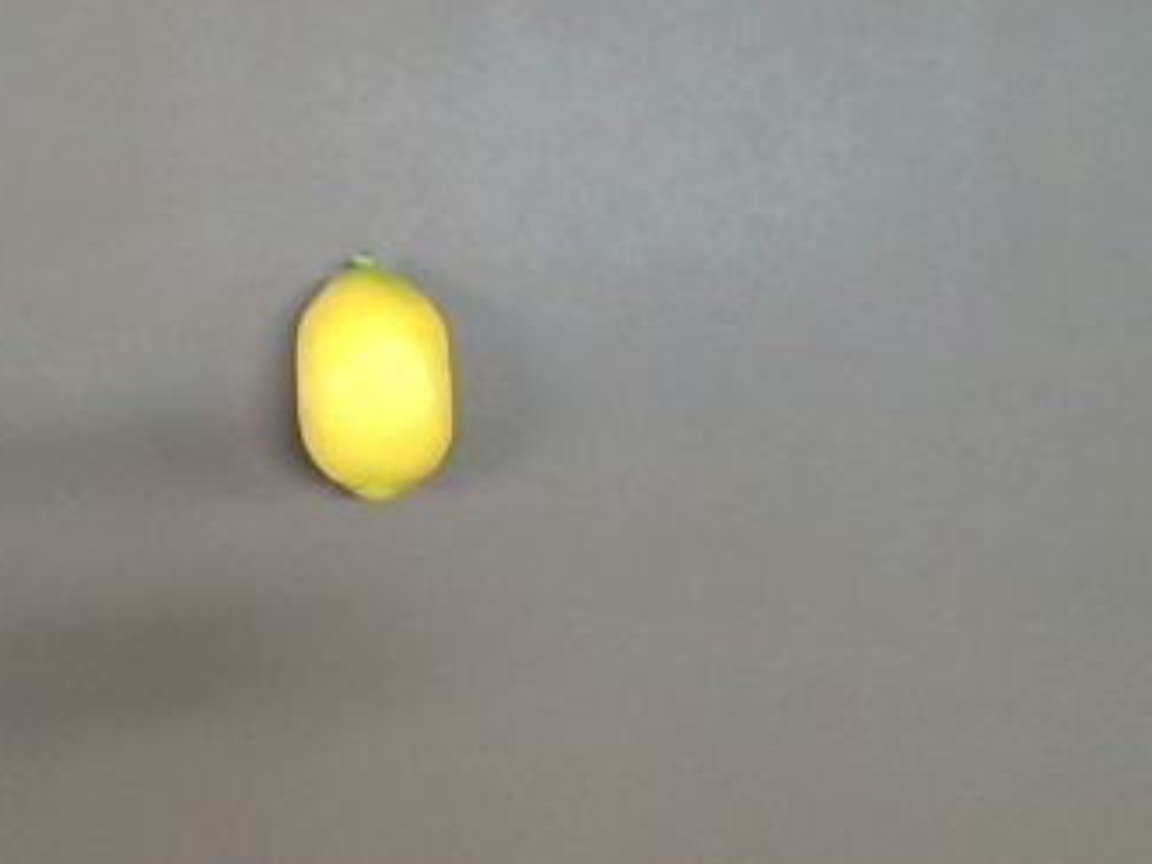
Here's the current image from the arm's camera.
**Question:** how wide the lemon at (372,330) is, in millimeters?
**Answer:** Around 55 mm, I'd say.

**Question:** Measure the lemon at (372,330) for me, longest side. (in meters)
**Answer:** Approximately 0.09 m.

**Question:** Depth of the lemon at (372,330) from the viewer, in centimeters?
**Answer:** About 49 cm.

